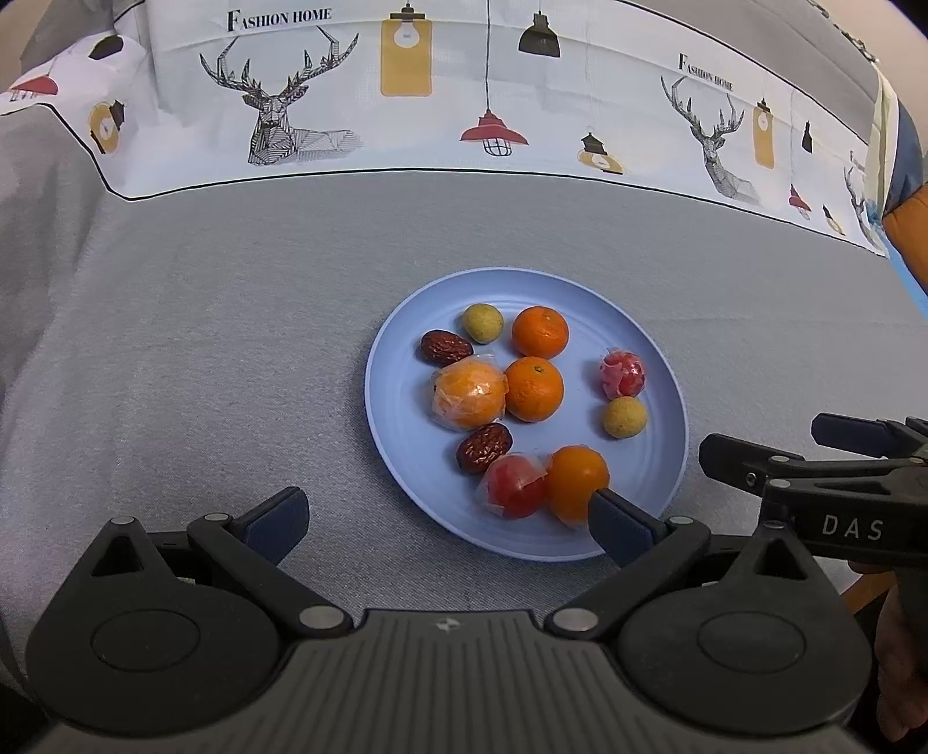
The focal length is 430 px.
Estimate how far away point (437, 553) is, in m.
0.211
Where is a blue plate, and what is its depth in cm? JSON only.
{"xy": [417, 449], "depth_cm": 23.7}
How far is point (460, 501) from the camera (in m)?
0.223
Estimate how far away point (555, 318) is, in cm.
27.6
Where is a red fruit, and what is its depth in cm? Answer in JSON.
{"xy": [620, 370], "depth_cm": 26.1}
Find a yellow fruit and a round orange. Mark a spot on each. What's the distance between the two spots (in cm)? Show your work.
Yellow fruit: at (626, 414), depth ≈ 24.9 cm
Round orange: at (539, 331), depth ≈ 27.0 cm
Gap in the image plane ≈ 7.3 cm
Depth gap = 27.0 - 24.9 = 2.1 cm
Distance = √(gap in the image plane² + depth gap²) = √(7.3² + 2.1²) = 7.6 cm
